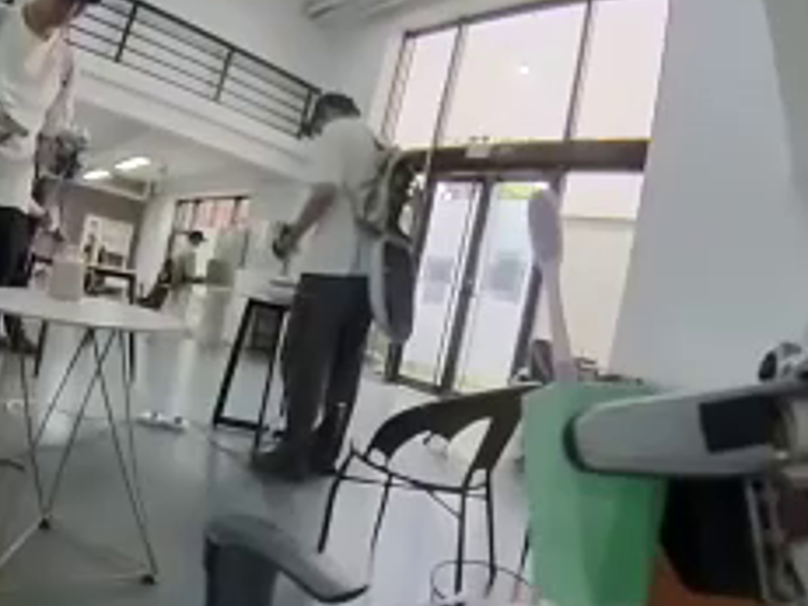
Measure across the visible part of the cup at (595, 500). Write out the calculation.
Real size ≈ 5.7 cm
Opposite edges: (528, 502), (664, 498)
Size in pixels = sqrt((664 - 528)^2 + (502 - 498)^2) = 136 px
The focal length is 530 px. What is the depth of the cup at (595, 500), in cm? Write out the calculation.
Depth = focal length * real size / size in pixels = 530 * 5.7 / 136 = 22.2 cm
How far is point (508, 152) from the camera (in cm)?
474.8
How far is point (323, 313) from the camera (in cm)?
227.2
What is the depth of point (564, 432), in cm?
21.1
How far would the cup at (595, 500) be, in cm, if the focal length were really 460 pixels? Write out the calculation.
Depth = focal length * real size / size in pixels = 460 * 5.7 / 136 = 19.3 cm
